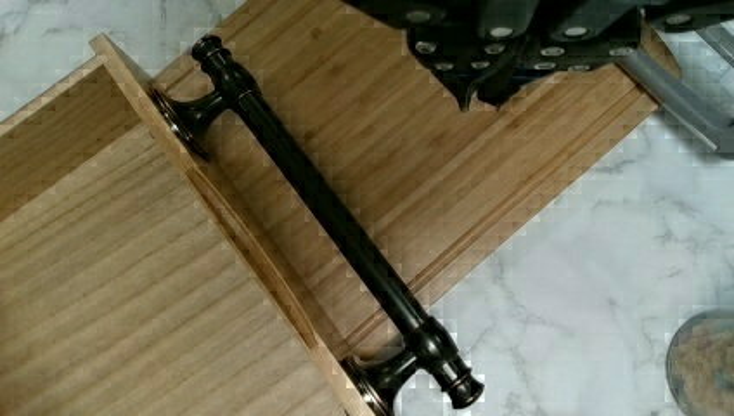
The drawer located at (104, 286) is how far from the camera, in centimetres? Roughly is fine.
42 centimeters.
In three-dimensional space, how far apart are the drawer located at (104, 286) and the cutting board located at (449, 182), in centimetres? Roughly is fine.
28 centimeters.
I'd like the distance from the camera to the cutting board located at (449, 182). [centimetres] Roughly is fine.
43 centimeters.
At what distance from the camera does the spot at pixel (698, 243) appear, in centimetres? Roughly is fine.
43 centimeters.
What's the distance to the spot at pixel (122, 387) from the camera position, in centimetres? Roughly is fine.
41 centimeters.
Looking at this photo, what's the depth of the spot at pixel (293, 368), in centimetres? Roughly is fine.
41 centimeters.
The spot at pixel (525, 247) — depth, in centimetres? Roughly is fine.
43 centimeters.
